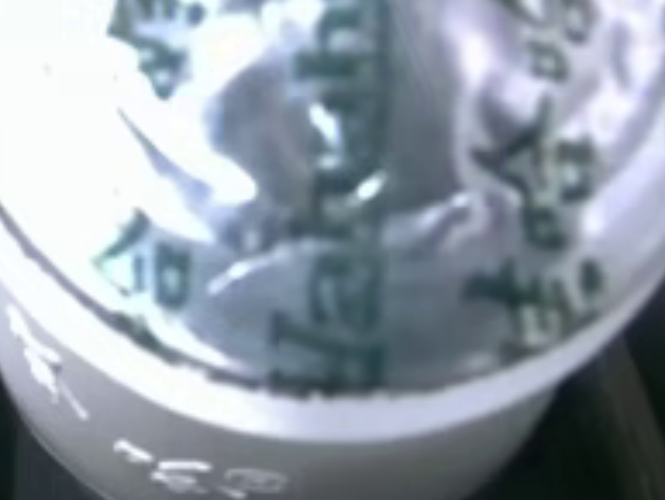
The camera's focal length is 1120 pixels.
Range to the spot at pixel (222, 160)?
around 6.9 centimeters
Could you estimate how far the spot at pixel (87, 146) is from the camera?
around 6.9 centimeters
Based on this photo, what's the distance between the spot at pixel (380, 225) and the spot at pixel (494, 105)?
around 1.1 centimeters
Estimate the real-world distance between the spot at pixel (87, 146) and the spot at pixel (149, 277).
around 0.9 centimeters
Looking at this photo, what's the depth of the spot at pixel (49, 225)?
around 7.0 centimeters
Estimate the camera's range to the spot at pixel (494, 105).
around 7.2 centimeters
